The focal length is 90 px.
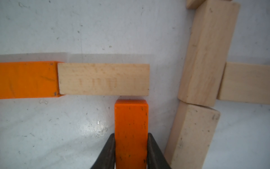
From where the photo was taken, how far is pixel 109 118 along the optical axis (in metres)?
0.10

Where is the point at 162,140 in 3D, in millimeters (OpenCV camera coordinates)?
(32, 54, 98)

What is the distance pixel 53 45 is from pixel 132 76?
79 millimetres

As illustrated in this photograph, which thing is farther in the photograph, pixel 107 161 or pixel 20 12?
pixel 20 12

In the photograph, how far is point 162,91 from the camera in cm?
9.2

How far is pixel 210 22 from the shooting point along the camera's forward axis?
2.83 inches

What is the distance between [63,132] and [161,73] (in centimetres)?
11.3

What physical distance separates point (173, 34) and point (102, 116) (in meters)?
0.10

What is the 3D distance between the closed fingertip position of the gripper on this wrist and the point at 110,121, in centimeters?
2.7

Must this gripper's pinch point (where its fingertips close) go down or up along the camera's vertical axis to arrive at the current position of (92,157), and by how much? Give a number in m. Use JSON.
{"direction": "down", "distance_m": 0.021}

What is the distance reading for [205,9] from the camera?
0.07 meters

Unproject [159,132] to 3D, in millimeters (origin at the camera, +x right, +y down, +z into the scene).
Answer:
(28, 46, 97)

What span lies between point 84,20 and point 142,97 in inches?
3.33

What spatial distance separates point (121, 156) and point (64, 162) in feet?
0.23

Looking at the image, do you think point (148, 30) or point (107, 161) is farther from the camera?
point (148, 30)

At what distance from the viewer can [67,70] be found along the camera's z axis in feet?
0.26

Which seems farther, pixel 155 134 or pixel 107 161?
pixel 155 134

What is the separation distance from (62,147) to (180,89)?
132mm

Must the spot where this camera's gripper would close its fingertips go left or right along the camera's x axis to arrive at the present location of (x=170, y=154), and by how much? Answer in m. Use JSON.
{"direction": "right", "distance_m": 0.035}

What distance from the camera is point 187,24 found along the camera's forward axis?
0.09 meters

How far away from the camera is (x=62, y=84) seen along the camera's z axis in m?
0.08

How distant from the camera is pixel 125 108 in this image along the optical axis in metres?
0.08

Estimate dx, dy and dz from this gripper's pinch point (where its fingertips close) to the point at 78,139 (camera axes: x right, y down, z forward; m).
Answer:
(-0.055, 0.002, 0.003)

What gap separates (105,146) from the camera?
7.5 cm

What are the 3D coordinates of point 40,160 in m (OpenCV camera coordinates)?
(-0.097, 0.075, 0.101)
